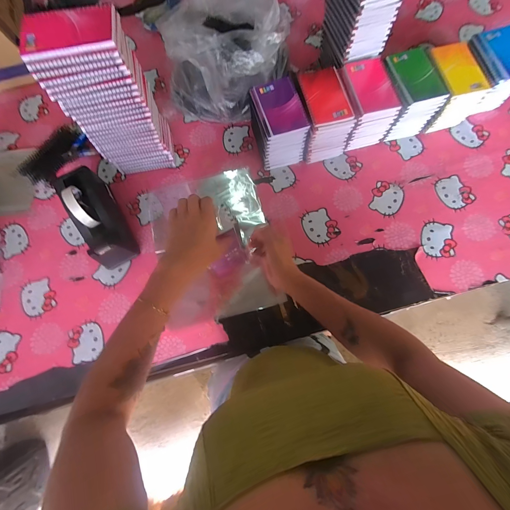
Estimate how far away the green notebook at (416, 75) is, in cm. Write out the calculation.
Edges: (403, 51), (427, 99)
Real span ≈ 11.2 cm
Span in pixels = √((427 - 403)² + (99 - 51)²) = 54 px
Focal length ≈ 260 px
Depth = focal length × real span / span in pixels = 260 × 11.2 / 54 = 53.9 cm
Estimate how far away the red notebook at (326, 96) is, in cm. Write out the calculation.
Edges: (317, 70), (334, 122)
Real span ≈ 11.0 cm
Span in pixels = √((334 - 317)² + (122 - 70)²) = 55 px
Depth = focal length × real span / span in pixels = 260 × 11.0 / 55 = 52.0 cm
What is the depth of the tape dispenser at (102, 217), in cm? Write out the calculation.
Edges: (72, 170), (121, 264)
Real span ≈ 22.4 cm
Span in pixels = √((121 - 72)² + (264 - 170)²) = 106 px
Depth = focal length × real span / span in pixels = 260 × 22.4 / 106 = 54.9 cm
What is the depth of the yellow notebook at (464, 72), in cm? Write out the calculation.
Edges: (430, 49), (490, 88)
Real span ≈ 14.9 cm
Span in pixels = √((490 - 430)² + (88 - 49)²) = 72 px
Depth = focal length × real span / span in pixels = 260 × 14.9 / 72 = 53.8 cm
